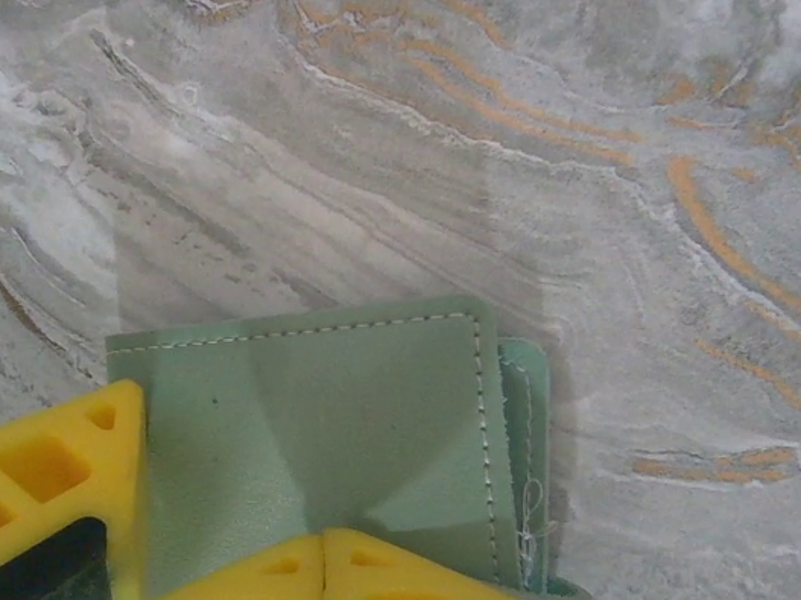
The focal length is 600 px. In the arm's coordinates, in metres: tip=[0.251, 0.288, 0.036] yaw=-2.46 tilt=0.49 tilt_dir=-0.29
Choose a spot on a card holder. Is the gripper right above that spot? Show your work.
Card holder: pixel (329, 413)
Spot straight below the gripper: (354, 517)
Gap right in the image ≈ 0.000 m
Gap up in the image ≈ 0.023 m
Image right, in the arm's axes = (cos(yaw), sin(yaw)) = (cos(-2.46), sin(-2.46)) = (-0.777, -0.630)
Image up, in the arm's axes = (-sin(yaw), cos(yaw)) = (0.630, -0.777)
Move = gap right * image right + gap up * image up = 0.000 * (-0.777, -0.630) + 0.023 * (0.630, -0.777) = (0.014, -0.018) m
Goal = tip + move = (0.251, 0.288) + (0.014, -0.018) = (0.265, 0.270) m
Length of the move = sqrt(0.014^2 + (-0.018)^2) = 0.023 m
Lined up (within 0.02 m)? 0.023 >= 0.02, so no
